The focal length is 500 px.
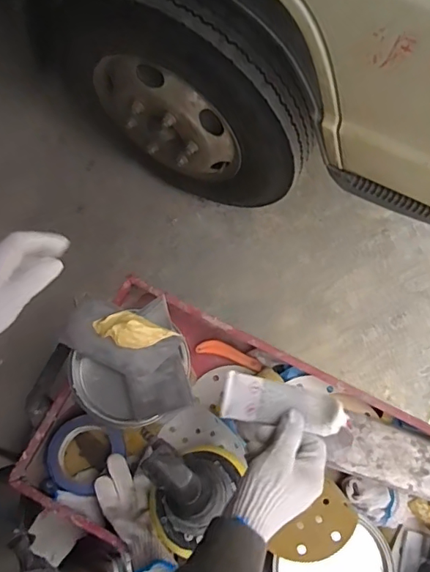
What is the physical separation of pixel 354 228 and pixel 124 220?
0.75 meters

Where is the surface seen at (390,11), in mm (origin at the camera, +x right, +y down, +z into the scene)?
(248, -388, 705)

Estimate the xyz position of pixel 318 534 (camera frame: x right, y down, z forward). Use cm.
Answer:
(13.0, 31.2, 62.8)

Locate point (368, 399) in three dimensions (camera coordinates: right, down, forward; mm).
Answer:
(224, 166, 728)

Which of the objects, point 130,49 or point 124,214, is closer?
point 130,49

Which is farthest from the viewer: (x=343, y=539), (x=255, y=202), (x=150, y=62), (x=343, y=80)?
(x=255, y=202)

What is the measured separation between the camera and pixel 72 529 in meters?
1.29

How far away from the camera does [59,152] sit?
1623mm

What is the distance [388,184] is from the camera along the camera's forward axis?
1.05m

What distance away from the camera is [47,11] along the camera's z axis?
145.1cm

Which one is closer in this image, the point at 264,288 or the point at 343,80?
the point at 343,80

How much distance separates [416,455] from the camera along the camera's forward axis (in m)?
0.71

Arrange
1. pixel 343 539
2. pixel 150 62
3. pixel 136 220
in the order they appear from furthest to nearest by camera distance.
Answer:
pixel 136 220, pixel 150 62, pixel 343 539

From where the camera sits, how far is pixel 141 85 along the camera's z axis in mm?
1202

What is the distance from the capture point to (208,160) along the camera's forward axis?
4.285 ft

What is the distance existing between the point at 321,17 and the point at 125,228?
1.01 meters

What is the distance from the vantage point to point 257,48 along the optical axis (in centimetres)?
103.3

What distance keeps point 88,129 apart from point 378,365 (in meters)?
1.16

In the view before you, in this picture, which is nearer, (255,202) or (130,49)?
(130,49)

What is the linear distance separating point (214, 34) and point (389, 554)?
3.060ft

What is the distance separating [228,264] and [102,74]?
0.65 metres

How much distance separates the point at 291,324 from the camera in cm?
150.4

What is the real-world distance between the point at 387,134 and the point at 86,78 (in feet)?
3.23
